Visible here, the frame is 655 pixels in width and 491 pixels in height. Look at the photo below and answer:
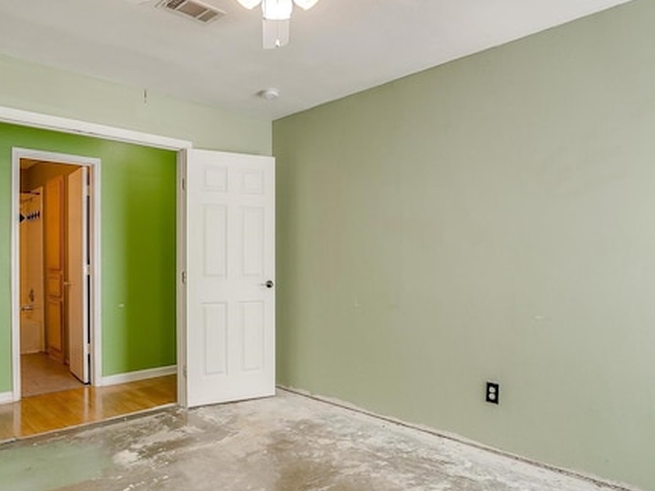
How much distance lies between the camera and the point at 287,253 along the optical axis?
166 inches

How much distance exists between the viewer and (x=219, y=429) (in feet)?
10.5

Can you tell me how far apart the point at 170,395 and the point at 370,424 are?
1.71 metres

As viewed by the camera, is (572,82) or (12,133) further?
(12,133)

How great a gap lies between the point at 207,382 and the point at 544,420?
2.32m

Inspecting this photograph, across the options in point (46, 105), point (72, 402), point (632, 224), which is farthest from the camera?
point (72, 402)

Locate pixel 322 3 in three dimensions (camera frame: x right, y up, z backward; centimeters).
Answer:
(-3, 116, -241)

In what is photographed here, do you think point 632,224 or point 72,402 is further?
point 72,402

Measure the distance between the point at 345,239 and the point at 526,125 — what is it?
1.49 metres

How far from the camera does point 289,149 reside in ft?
13.9

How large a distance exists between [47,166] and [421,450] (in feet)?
15.9

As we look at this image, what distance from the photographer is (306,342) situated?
4.04 m

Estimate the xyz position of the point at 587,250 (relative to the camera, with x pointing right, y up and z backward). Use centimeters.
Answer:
(133, -3, -261)

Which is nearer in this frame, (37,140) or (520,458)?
(520,458)

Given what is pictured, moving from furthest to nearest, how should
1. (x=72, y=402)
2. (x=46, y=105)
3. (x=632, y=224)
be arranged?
(x=72, y=402) > (x=46, y=105) > (x=632, y=224)

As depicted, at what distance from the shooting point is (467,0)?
2.42 meters

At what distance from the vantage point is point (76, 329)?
448 cm

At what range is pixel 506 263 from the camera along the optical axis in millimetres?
2899

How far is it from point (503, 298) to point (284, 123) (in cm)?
240

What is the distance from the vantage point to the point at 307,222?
13.3ft

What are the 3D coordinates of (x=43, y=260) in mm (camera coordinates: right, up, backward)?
(-3387, -184, -5582)

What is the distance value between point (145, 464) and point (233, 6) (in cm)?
247

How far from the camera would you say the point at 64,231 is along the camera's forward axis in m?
4.86
